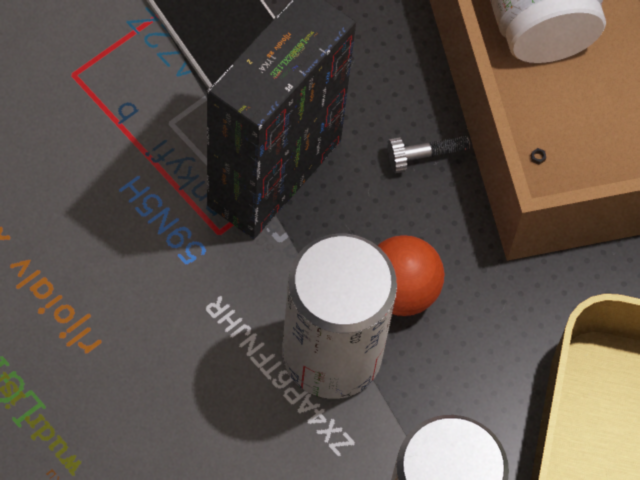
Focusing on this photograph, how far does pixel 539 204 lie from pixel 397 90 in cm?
16.7

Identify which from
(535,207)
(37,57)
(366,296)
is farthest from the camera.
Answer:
(37,57)

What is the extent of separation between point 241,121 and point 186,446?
0.726 ft

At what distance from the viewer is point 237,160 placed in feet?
4.211

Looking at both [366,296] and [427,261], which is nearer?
[366,296]

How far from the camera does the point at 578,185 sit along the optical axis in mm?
1396

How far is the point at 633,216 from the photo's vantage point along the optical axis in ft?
4.442

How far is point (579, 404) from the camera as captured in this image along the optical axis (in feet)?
4.358

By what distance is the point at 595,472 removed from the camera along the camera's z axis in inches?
51.54

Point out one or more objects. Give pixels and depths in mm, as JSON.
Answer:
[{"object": "box", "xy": [277, 113], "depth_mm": 1236}, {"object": "can", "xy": [337, 315], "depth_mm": 1217}]

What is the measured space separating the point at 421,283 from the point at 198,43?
251 mm

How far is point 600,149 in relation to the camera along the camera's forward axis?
4.623 feet

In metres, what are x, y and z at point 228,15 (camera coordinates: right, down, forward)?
(-0.065, -0.159, 1.433)

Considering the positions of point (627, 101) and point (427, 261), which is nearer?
point (427, 261)

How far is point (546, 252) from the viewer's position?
1376 millimetres

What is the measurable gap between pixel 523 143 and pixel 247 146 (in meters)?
0.240

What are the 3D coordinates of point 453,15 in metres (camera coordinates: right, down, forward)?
(0.092, -0.154, 1.392)

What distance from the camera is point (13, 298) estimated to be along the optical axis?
1344mm
